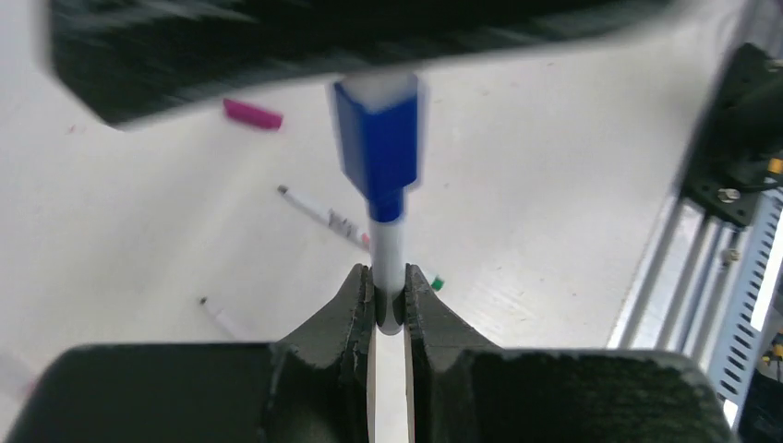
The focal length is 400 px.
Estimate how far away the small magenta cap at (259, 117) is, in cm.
28.0
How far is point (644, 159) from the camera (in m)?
0.358
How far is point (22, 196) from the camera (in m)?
0.253
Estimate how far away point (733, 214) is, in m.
0.357
